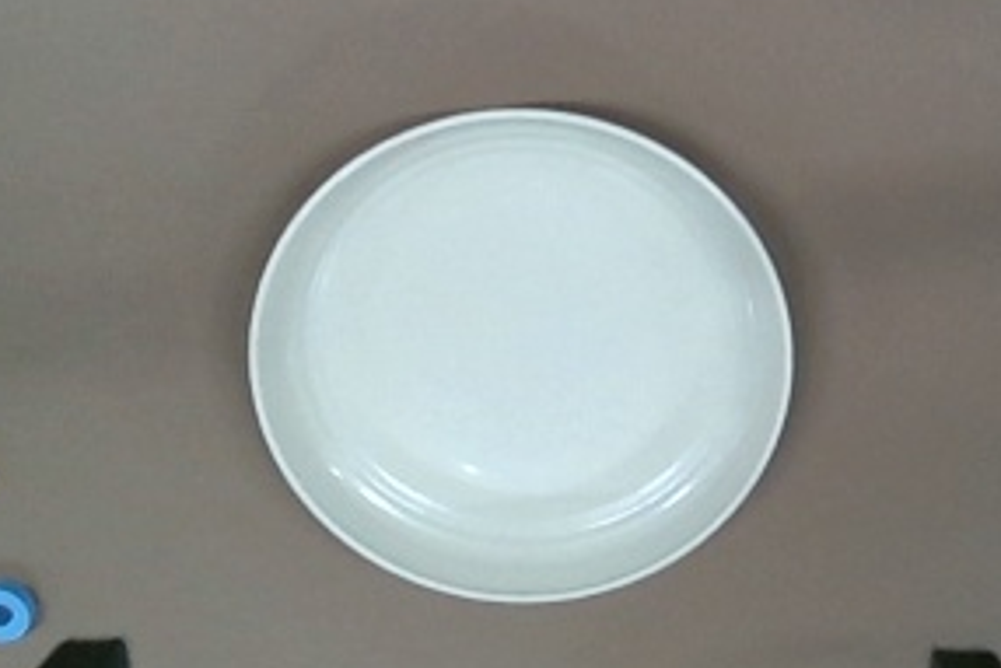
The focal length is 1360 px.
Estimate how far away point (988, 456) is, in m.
0.54
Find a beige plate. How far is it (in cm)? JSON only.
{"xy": [526, 354], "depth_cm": 51.4}
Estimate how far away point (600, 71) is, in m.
0.48
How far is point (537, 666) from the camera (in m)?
0.56
